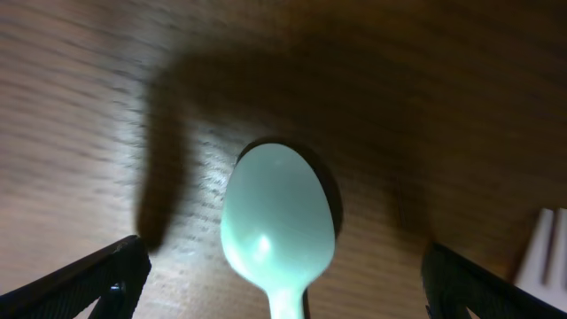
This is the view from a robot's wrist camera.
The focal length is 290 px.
How far is it from the fingertips to the white plastic fork? Use a full sentence. The white plastic fork sits 0.088m from the gripper's fingertips.
